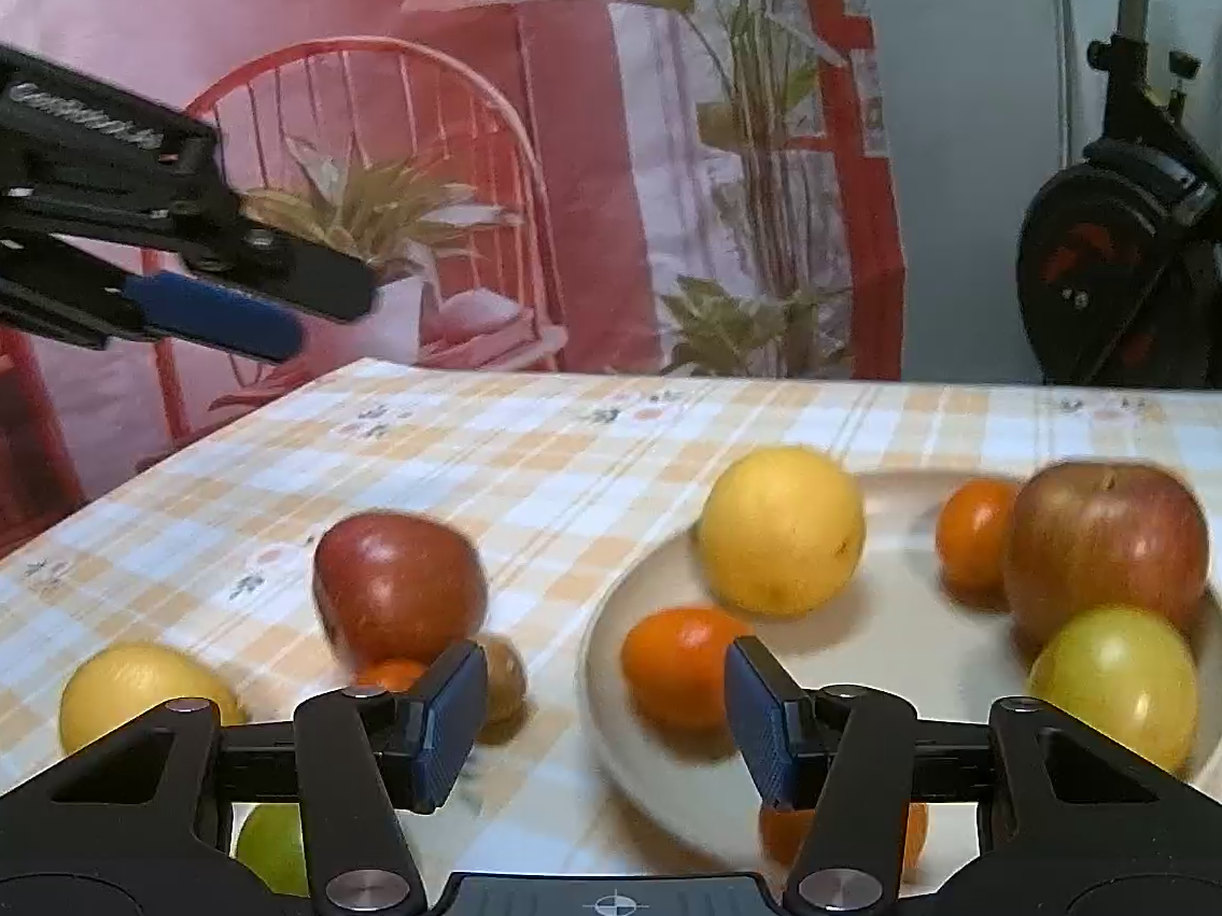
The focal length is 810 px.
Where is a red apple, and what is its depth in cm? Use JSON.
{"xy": [398, 589], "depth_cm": 24.1}
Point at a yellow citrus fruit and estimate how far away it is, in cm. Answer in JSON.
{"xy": [781, 530], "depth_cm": 24.3}
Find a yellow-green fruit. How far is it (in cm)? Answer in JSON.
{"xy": [1114, 689], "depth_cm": 14.9}
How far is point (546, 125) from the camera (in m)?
0.768
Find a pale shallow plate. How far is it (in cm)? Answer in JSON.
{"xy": [902, 533], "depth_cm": 28.7}
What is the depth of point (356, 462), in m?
0.480
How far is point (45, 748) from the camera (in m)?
0.252
